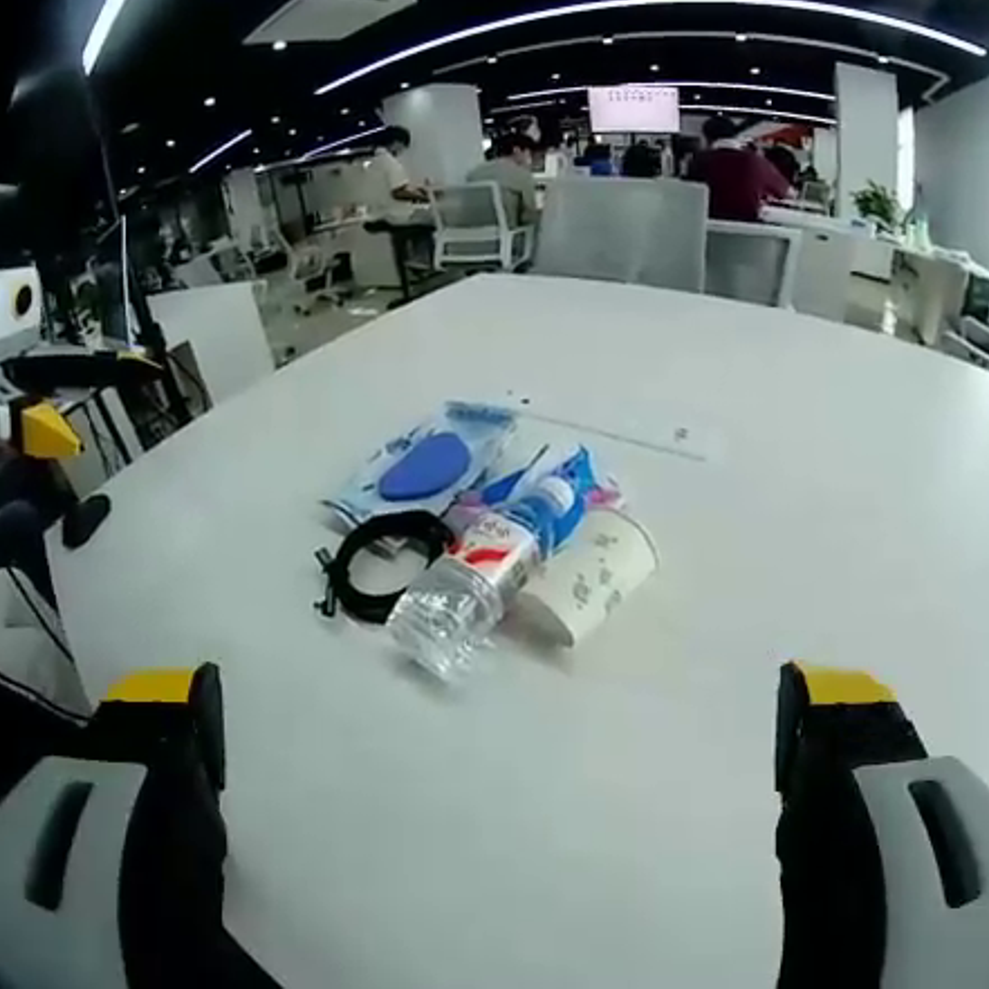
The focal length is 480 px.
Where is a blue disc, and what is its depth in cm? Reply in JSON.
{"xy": [436, 463], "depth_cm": 50.2}
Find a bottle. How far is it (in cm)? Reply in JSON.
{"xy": [451, 606], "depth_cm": 30.4}
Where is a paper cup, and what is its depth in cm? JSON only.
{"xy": [570, 597], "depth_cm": 28.6}
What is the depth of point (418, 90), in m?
4.452
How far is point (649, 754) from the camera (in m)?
0.242
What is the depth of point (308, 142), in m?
4.949
